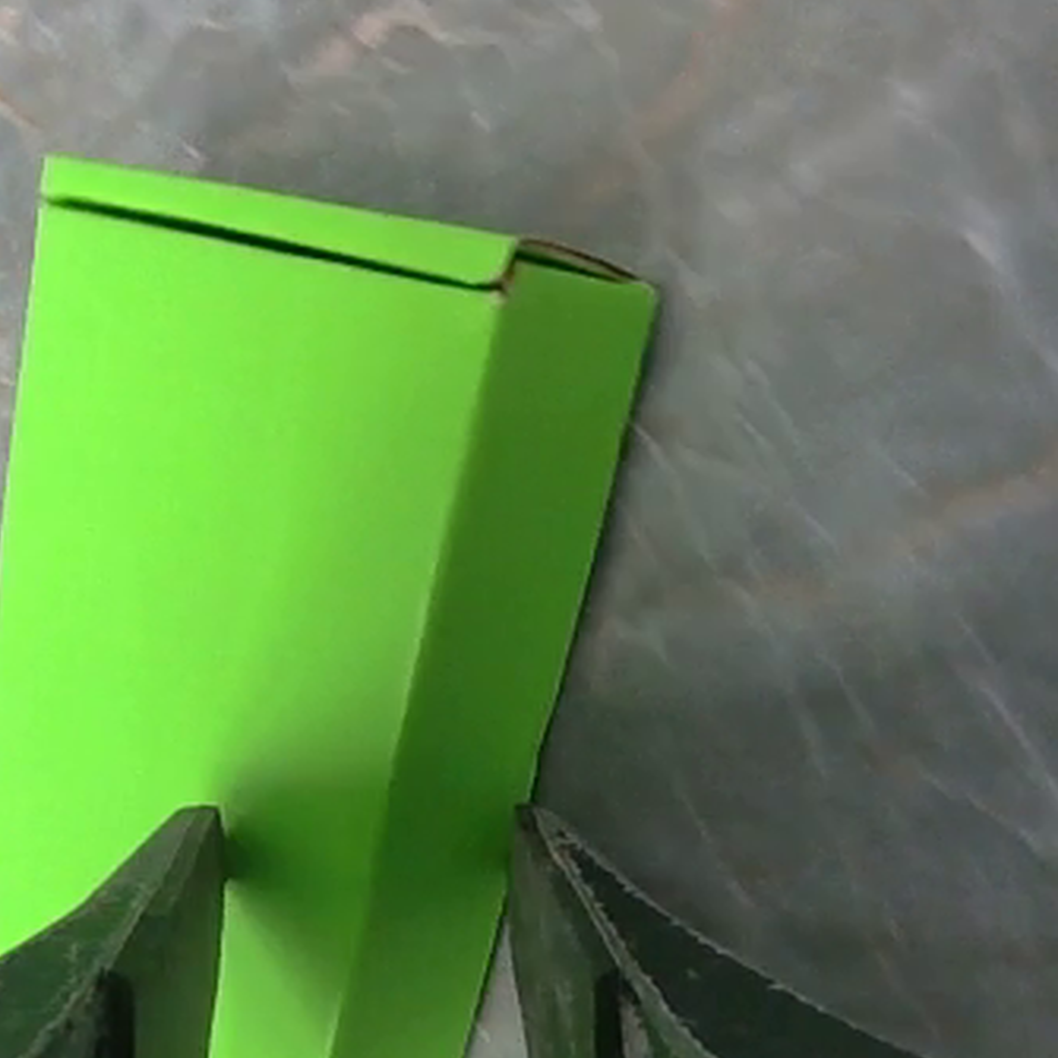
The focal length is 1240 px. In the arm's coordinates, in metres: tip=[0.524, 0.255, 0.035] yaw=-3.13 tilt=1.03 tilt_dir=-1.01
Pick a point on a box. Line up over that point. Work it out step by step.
Box: pixel (314, 450)
Where the gripper would land: (364, 841)
Gap right in the image ≈ 0.003 m
Gap up in the image ≈ 0.046 m
Image right, in the arm's axes = (cos(yaw), sin(yaw)) = (cos(-3.13), sin(-3.13)) = (-1.000, -0.012)
Image up, in the arm's axes = (-sin(yaw), cos(yaw)) = (0.012, -1.000)
Move = gap right * image right + gap up * image up = 0.003 * (-1.000, -0.012) + 0.046 * (0.012, -1.000) = (-0.002, -0.046) m
Goal = tip + move = (0.524, 0.255) + (-0.002, -0.046) = (0.522, 0.209) m
Length of the move = sqrt((-0.002)^2 + (-0.046)^2) = 0.046 m
Lined up already (within 0.02 m)? 0.046 >= 0.02, so no
